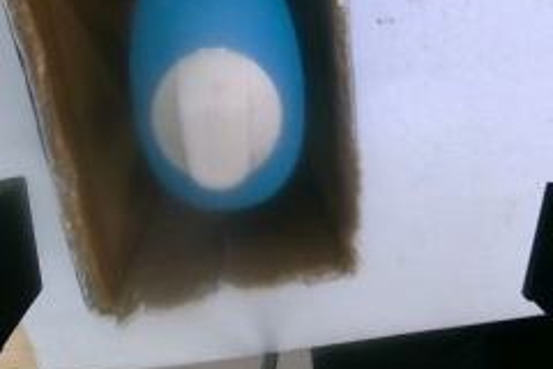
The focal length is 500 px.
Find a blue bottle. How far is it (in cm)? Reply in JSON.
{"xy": [215, 58], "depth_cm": 12.4}
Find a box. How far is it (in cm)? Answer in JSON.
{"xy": [157, 250], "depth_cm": 21.6}
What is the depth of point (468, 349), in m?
0.511
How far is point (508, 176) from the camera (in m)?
0.330
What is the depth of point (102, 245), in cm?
18.4
